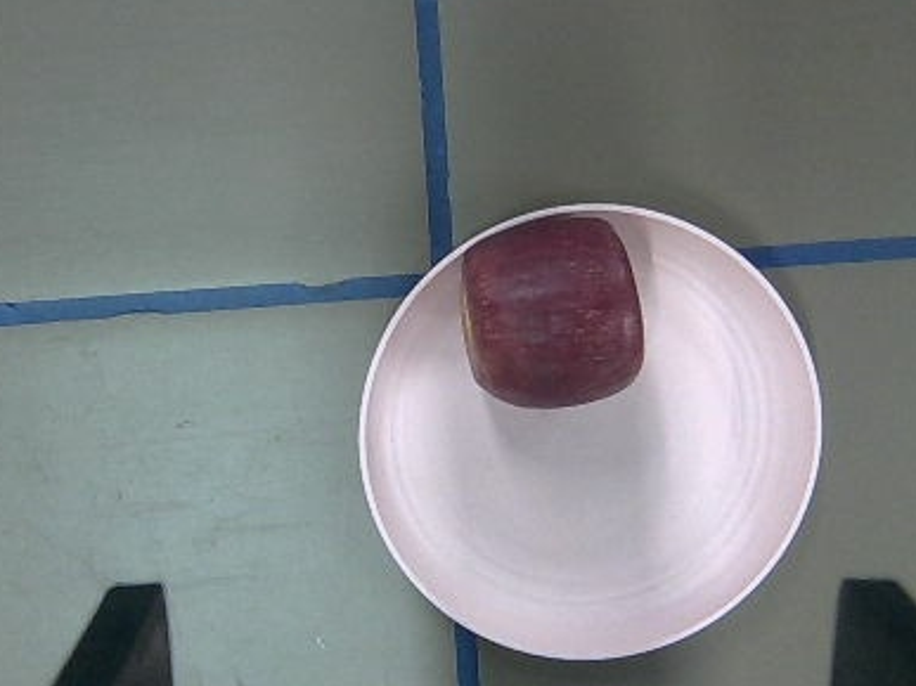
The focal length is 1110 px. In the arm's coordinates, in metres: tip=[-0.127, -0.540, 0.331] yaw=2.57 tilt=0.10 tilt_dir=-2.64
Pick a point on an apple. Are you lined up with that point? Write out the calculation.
Apple: pixel (550, 287)
Where the gripper would land: (427, 348)
Gap right in the picture ≈ 0.043 m
Gap up in the picture ≈ 0.029 m
Picture right, in the arm's axes = (cos(yaw), sin(yaw)) = (cos(2.57), sin(2.57)) = (-0.841, 0.541)
Picture up, in the arm's axes = (-sin(yaw), cos(yaw)) = (-0.541, -0.841)
Move = gap right * picture right + gap up * picture up = 0.043 * (-0.841, 0.541) + 0.029 * (-0.541, -0.841) = (-0.052, -0.001) m
New position = tip + move = (-0.127, -0.540) + (-0.052, -0.001) = (-0.179, -0.541) m
Distance to move = sqrt((-0.052)^2 + (-0.001)^2) = 0.052 m
Lined up (within 0.02 m)? 0.052 >= 0.02, so no
